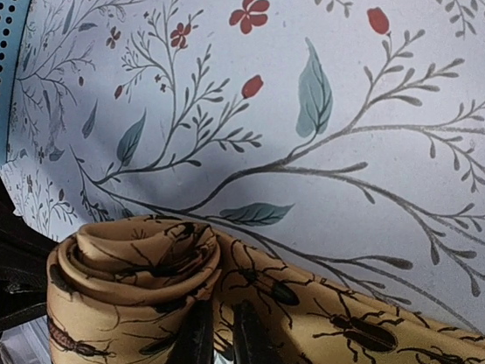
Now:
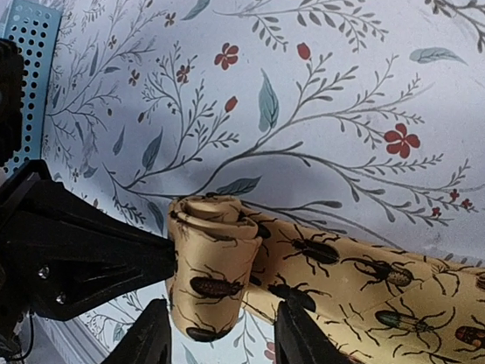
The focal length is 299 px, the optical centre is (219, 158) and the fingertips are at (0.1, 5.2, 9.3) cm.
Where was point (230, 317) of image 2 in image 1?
out of view
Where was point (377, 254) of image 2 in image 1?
[451, 346]
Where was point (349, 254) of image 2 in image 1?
[413, 343]
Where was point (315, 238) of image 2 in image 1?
[367, 318]
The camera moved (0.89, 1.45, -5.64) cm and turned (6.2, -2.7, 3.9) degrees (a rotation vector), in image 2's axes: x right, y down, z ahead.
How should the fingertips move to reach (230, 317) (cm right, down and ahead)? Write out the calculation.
In image 1: out of view, so can't triangulate
Depth ≈ 11.3 cm
Right of the camera ≈ 0.5 cm
Down from the camera ≈ 6.6 cm
From the fingertips = (right, down, depth) − fingertips = (0.5, 6.6, 11.3) − (0.1, 5.2, 9.3) = (0.4, 1.4, 2.0) cm
Between the fingers? no
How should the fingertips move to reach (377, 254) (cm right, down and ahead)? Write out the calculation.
In image 1: (451, 346)
Lens distortion: too large to triangulate
Depth ≈ 10.3 cm
Right of the camera ≈ 6.3 cm
Down from the camera ≈ 3.8 cm
From the fingertips = (right, down, depth) − fingertips = (6.3, 3.8, 10.3) − (0.1, 5.2, 9.3) = (6.2, -1.4, 1.0) cm
Between the fingers? no
